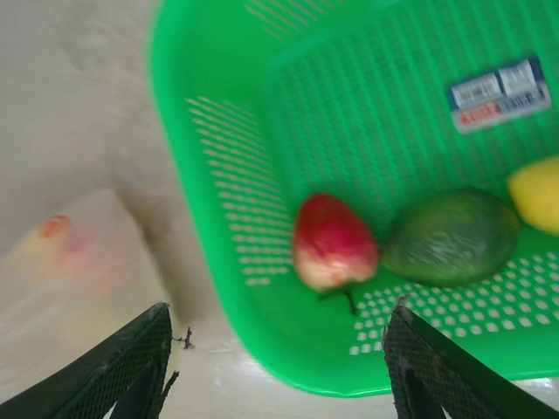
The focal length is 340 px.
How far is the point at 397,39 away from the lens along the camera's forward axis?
0.244 metres

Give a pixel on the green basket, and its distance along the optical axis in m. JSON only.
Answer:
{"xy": [209, 165], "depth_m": 0.219}

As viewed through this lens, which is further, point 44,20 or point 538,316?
point 44,20

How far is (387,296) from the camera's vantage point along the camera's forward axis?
228 millimetres

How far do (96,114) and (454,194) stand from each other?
35.1 centimetres

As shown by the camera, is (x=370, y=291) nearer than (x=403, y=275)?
No

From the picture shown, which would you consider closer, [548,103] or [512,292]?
[512,292]

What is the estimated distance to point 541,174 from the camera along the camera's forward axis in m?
0.191

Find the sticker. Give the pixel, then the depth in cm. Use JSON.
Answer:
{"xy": [496, 93], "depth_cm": 22.3}

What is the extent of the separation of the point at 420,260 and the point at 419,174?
7.1 centimetres

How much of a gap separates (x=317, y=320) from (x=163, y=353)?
0.152m

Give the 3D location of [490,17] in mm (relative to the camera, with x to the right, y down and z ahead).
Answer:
(138, -123, 221)

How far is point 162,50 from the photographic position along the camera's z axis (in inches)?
8.45

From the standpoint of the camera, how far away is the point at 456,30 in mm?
229

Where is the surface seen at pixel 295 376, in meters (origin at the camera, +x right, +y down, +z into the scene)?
(0.010, 0.097, 0.197)

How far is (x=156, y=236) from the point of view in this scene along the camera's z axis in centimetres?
34.7

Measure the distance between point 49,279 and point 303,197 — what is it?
24.5 cm

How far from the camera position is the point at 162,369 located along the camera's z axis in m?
0.087

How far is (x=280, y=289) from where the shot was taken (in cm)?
23.3
